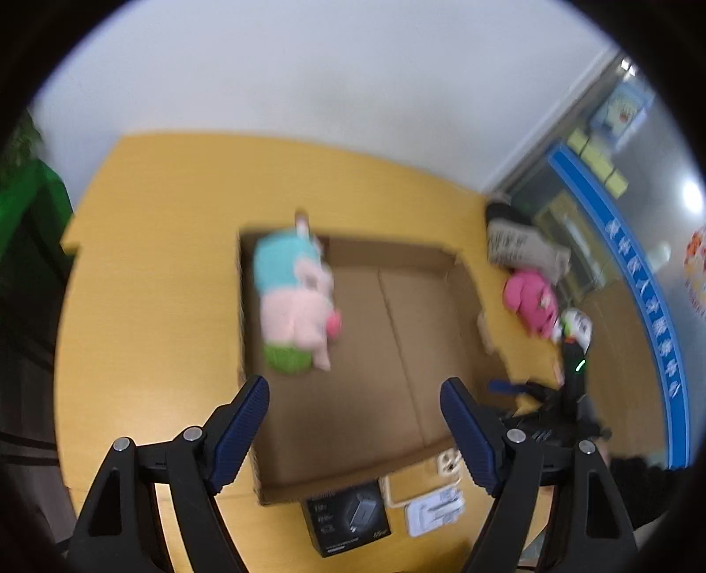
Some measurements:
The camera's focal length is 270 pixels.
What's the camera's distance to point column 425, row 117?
About 0.679 metres
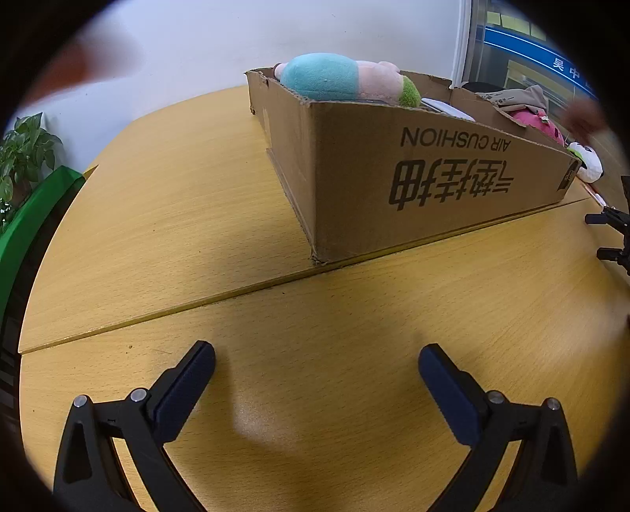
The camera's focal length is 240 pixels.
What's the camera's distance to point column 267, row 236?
About 0.160 metres
